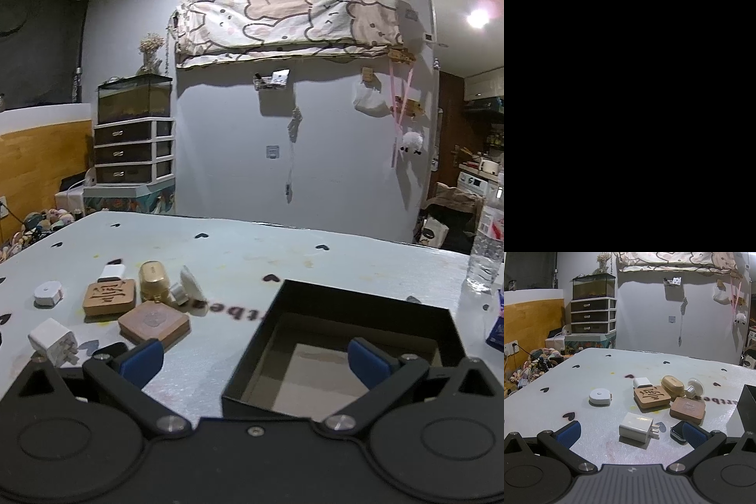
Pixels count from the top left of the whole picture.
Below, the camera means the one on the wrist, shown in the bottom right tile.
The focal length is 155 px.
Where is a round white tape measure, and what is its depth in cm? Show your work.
Location: (599, 396)
Edges: (589, 397), (612, 397)
Apparent span = 612 - 589 = 23 px
True span ≈ 5.4 cm
Depth = focal length * true span / apparent span = 155 * 5.4 / 23 = 36.4 cm
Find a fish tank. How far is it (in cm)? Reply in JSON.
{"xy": [593, 288], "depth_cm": 96.9}
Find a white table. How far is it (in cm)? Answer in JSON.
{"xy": [528, 406], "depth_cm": 32.8}
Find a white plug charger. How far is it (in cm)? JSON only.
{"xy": [636, 427], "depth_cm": 25.4}
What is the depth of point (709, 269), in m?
0.803
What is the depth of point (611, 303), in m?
1.053
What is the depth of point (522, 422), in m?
0.277
